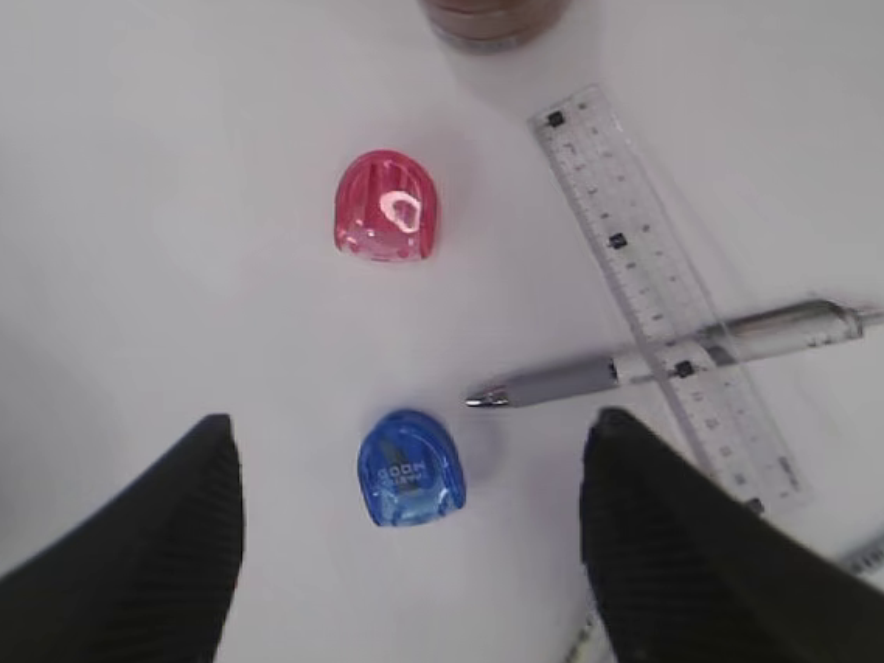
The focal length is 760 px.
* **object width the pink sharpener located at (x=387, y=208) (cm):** 4
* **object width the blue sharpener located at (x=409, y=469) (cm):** 4
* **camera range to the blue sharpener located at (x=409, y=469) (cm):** 28
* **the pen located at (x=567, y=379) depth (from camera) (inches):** 11
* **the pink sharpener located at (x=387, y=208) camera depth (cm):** 28
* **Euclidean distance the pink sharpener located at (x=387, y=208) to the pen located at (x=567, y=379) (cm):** 9
